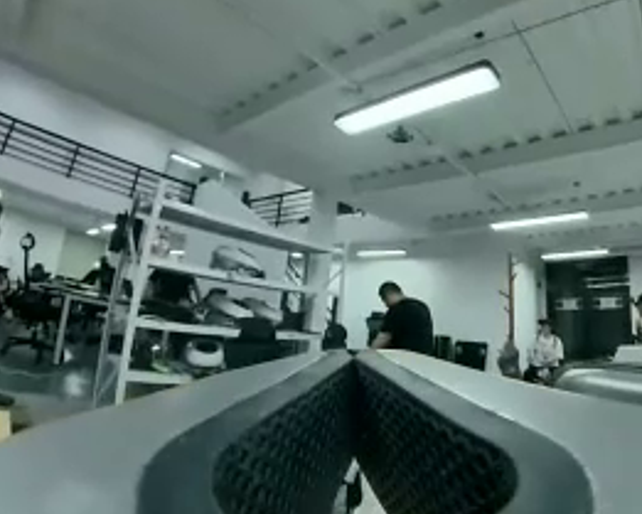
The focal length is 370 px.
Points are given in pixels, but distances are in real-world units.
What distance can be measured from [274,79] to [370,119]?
0.846 m

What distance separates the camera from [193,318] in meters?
2.805

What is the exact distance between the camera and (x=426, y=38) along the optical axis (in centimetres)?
170.1

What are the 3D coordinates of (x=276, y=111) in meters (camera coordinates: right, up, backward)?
(-0.352, 1.100, -2.703)

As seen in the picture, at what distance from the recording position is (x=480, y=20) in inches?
58.81

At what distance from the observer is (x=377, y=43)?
6.412ft

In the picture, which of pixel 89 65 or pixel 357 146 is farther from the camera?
pixel 357 146

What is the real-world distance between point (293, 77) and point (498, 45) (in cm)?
145.3

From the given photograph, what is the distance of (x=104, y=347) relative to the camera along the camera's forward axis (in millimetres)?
2691

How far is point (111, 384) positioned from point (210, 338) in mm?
846

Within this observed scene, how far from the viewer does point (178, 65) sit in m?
2.503

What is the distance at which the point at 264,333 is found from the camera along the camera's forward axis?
8.467 ft

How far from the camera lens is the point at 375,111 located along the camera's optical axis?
7.275 feet

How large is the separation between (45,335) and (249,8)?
3856 millimetres

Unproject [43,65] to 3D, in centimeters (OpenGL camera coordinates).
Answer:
(-213.8, 132.6, -222.5)

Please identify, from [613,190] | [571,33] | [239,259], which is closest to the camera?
[571,33]

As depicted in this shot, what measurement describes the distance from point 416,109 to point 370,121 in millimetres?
369

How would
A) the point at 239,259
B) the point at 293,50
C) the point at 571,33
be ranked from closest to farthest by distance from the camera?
the point at 571,33 < the point at 293,50 < the point at 239,259

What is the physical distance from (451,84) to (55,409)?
341.7 cm

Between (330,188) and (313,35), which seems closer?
(313,35)

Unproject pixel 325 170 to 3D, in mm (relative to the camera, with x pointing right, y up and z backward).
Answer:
(52, 984, -4215)

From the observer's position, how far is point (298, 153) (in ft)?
12.847

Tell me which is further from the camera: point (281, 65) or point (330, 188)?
point (330, 188)
